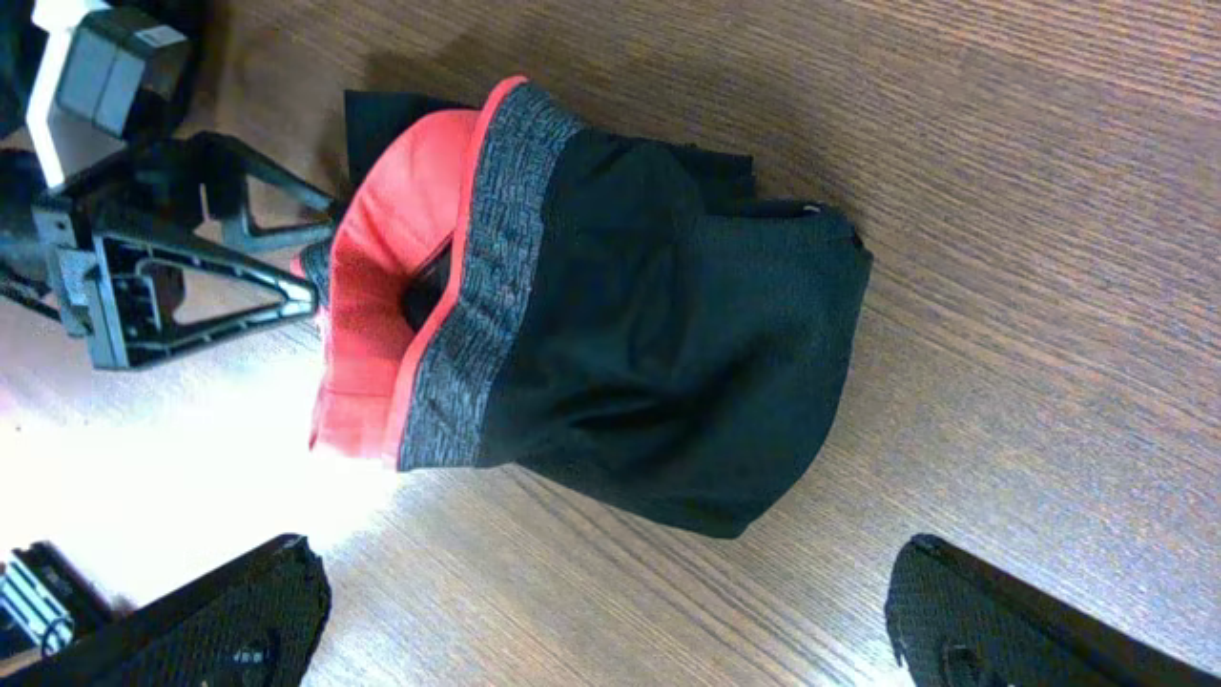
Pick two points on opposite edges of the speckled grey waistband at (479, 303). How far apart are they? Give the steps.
Real span ≈ 16.5 cm
Edges: (429, 465), (545, 94)
Apparent span = sqrt((545 - 429)^2 + (465 - 94)^2) = 389 px
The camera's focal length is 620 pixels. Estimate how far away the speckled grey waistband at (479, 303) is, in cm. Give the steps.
Depth = focal length * real span / apparent span = 620 * 16.5 / 389 = 26.3 cm
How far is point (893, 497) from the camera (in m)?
0.256
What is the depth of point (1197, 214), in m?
0.208
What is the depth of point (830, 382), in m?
0.235
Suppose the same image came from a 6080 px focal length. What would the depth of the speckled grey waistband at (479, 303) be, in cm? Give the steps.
Depth = focal length * real span / apparent span = 6080 * 16.5 / 389 = 257.9 cm
